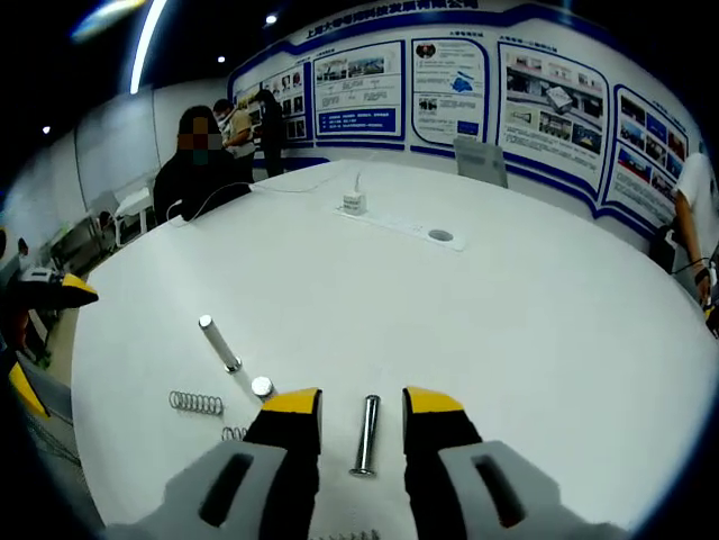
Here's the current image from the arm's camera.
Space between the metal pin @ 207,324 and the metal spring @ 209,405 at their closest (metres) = 0.027
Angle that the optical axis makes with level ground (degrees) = 34
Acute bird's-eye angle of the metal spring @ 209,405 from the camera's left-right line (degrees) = 7
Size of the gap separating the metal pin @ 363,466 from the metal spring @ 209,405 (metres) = 0.106
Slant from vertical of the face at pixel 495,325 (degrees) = 90
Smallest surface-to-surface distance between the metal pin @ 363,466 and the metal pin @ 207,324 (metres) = 0.108
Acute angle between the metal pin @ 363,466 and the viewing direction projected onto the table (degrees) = 6
